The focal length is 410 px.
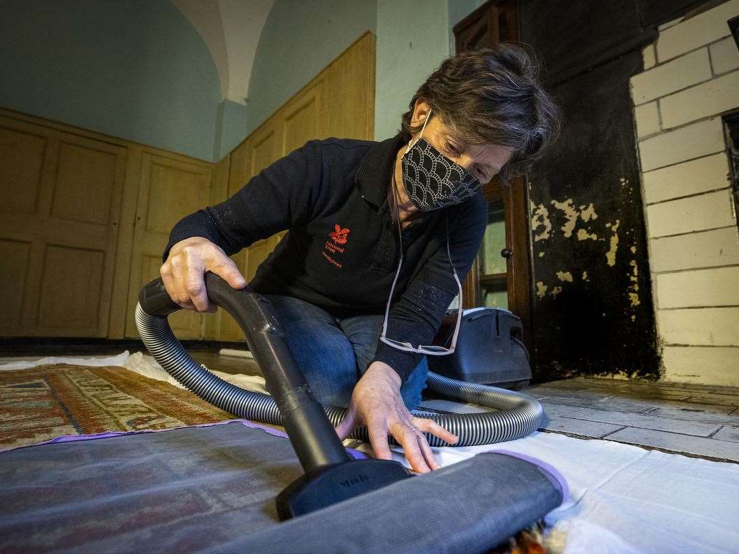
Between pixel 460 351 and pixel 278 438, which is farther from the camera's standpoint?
pixel 460 351

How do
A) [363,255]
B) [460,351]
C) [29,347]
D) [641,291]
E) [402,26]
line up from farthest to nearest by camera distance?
[29,347]
[402,26]
[641,291]
[460,351]
[363,255]

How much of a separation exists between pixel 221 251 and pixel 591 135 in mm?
2144

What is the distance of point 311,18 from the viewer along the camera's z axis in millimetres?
4054

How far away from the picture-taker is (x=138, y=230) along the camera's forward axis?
481 cm

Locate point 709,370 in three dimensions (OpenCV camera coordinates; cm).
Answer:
(145, 40, 171)

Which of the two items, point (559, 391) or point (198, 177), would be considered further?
point (198, 177)

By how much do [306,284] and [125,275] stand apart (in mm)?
4247

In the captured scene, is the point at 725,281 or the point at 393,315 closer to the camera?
the point at 393,315

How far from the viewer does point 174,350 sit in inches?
41.1

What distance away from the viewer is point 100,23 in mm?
4783

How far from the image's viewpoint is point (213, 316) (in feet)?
16.4

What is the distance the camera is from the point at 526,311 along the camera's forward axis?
7.68 feet

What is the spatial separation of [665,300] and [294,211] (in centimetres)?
178

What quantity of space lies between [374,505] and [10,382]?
2.03 meters

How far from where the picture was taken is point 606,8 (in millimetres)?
2163

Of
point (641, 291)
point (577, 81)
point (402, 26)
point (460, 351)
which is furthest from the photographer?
point (402, 26)

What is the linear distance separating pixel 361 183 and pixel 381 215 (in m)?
0.09

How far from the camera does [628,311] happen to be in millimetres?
1951

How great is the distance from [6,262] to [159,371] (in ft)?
10.7

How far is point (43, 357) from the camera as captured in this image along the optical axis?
2.95 metres

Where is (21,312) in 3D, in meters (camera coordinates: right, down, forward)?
(-3.36, 0.35, 4.15)

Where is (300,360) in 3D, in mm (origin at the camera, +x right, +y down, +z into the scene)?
(-179, 220, 1096)
